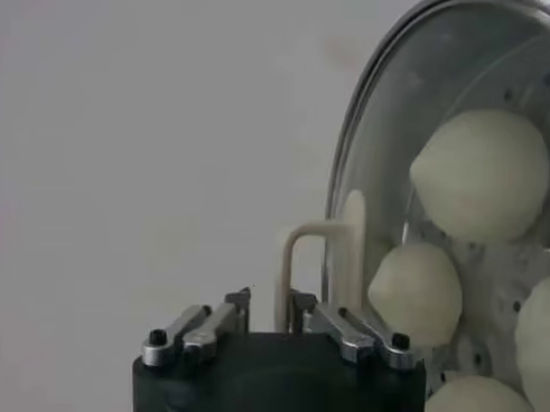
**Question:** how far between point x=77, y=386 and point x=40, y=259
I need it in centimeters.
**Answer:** ~18.0 cm.

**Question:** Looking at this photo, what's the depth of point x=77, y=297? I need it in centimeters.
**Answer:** ~49.0 cm.

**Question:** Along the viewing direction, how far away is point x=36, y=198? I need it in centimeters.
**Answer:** ~50.4 cm.

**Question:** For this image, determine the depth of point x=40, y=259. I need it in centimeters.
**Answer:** ~49.3 cm.

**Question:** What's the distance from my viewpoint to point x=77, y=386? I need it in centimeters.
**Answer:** ~47.2 cm.

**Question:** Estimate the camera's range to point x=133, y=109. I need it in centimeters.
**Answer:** ~54.1 cm.

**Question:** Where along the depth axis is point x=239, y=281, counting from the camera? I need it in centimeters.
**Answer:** ~51.7 cm.

